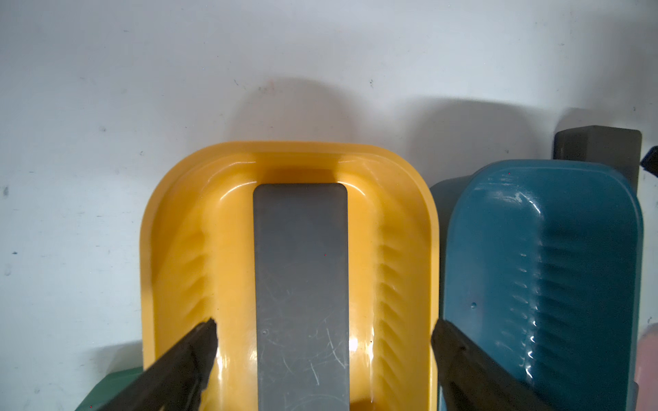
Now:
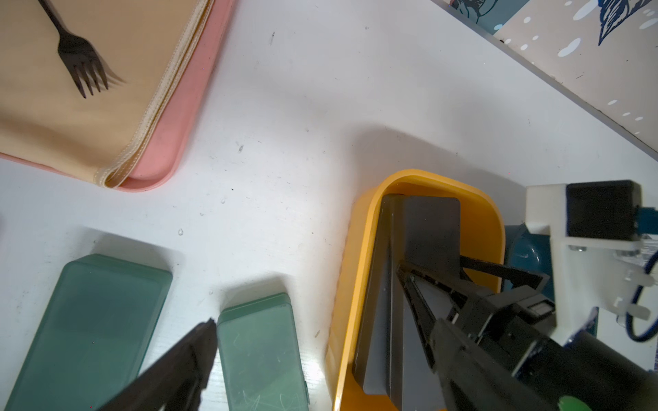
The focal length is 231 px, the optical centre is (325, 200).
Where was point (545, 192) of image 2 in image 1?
moved
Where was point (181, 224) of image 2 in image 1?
out of view
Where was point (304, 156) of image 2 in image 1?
[112, 169]
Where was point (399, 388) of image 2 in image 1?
moved
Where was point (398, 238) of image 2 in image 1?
moved
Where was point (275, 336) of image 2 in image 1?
out of view
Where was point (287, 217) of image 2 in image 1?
[113, 263]
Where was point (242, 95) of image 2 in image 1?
out of view
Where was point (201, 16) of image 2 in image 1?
out of view
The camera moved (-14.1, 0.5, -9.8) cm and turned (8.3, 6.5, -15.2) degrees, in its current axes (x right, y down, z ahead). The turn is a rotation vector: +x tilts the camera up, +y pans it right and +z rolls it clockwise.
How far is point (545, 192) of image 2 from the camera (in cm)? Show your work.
In image 1: it moved, so can't triangulate
Depth by eye ~ 13.0 cm
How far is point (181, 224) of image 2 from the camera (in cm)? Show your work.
In image 1: out of view, so can't triangulate
Depth by eye ~ 21.5 cm
